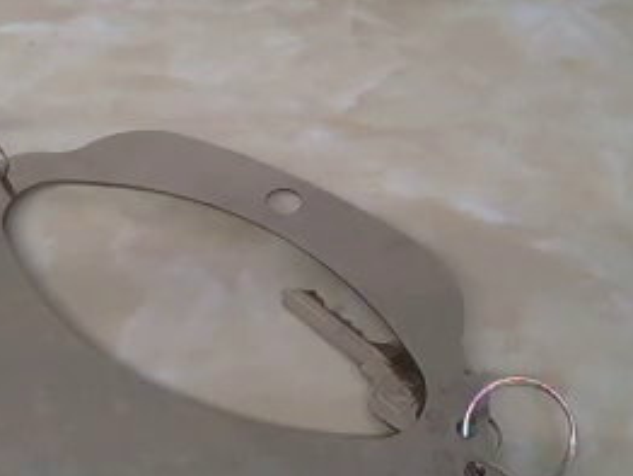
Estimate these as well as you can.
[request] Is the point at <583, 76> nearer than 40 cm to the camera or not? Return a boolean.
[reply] True
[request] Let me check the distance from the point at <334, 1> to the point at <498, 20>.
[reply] Around 5.4 cm.
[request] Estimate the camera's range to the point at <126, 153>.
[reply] Around 26.0 cm.
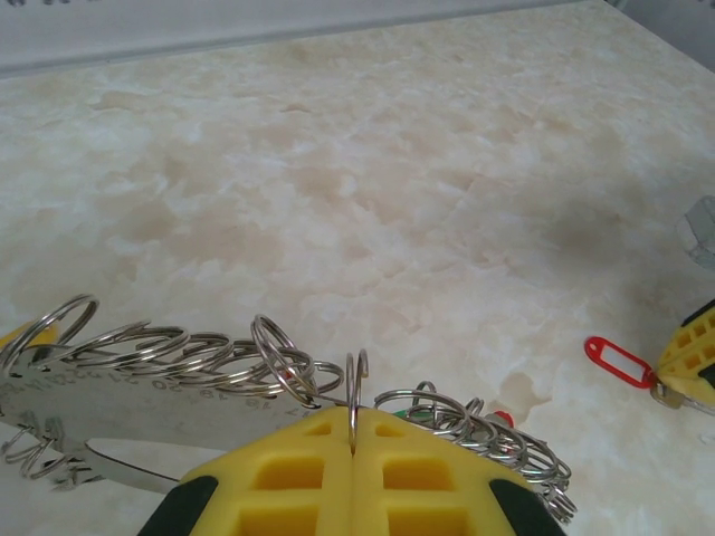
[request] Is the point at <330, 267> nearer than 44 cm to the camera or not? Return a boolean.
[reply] True
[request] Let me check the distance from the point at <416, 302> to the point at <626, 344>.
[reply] Around 15.8 cm.
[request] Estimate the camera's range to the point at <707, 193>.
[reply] Around 43.8 cm.
